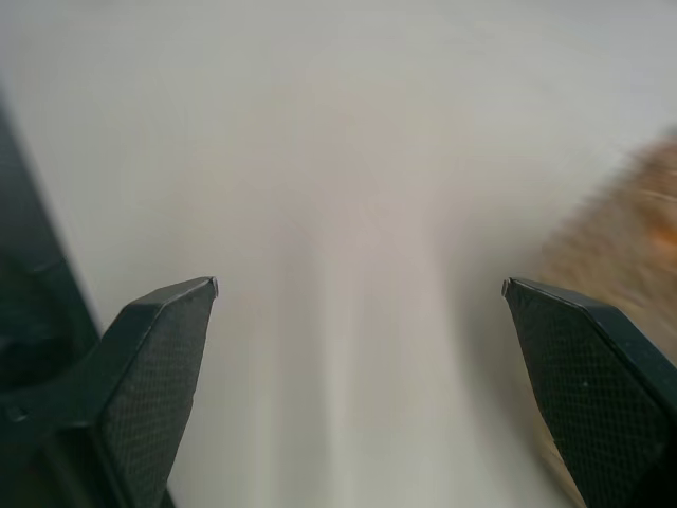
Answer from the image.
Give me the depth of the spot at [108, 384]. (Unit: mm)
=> About 57 mm.
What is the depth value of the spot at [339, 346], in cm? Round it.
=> About 20 cm.
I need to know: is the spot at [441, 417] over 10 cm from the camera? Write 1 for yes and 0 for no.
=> 1
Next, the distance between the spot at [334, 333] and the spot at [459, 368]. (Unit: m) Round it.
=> About 0.06 m.
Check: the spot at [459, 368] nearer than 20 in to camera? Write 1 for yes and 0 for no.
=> 1
